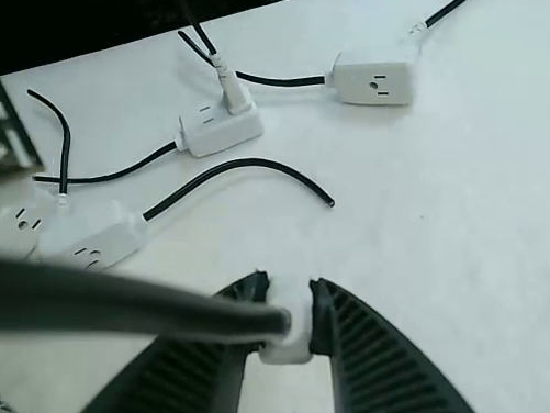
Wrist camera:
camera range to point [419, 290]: 9 inches
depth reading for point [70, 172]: 13 inches
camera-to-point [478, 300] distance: 8 inches
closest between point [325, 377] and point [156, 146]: point [325, 377]
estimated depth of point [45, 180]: 13 inches
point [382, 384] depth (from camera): 4 inches
